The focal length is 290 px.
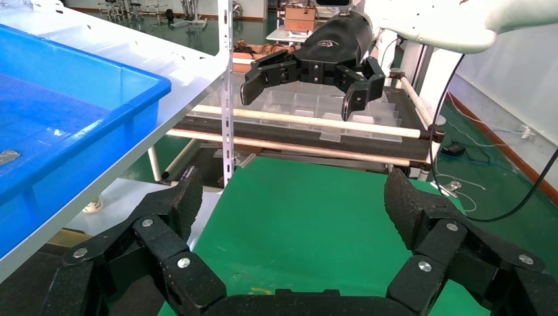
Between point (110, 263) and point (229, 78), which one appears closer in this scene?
point (110, 263)

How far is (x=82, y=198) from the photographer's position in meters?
0.273

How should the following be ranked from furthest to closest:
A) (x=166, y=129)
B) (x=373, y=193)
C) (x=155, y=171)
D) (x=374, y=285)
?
(x=155, y=171)
(x=373, y=193)
(x=374, y=285)
(x=166, y=129)

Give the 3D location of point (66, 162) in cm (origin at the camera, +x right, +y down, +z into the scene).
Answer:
(-18.5, 0.1, 24.6)

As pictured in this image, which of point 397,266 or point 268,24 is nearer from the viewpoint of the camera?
point 397,266

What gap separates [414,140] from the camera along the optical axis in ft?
3.325

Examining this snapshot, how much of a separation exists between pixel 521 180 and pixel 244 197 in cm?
262.0

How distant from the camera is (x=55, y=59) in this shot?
37.3cm

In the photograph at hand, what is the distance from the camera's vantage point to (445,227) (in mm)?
106

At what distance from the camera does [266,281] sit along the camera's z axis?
0.522 m

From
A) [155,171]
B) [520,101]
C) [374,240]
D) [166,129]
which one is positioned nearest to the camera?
[166,129]

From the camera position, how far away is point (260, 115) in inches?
40.29

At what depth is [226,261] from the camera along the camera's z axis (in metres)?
0.554

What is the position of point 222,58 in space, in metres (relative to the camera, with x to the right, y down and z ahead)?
(-0.121, -0.220, 0.608)

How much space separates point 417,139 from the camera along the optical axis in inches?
39.87

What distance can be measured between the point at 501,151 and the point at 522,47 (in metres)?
0.967

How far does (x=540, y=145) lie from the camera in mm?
2275

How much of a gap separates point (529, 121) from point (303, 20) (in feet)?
8.186

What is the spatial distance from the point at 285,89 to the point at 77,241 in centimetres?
98.2

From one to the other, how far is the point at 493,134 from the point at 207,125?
2.907m

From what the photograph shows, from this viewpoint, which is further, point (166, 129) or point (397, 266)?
point (397, 266)

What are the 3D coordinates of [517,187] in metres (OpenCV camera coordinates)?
(1.872, 0.208, 2.230)

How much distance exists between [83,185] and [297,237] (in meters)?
0.433
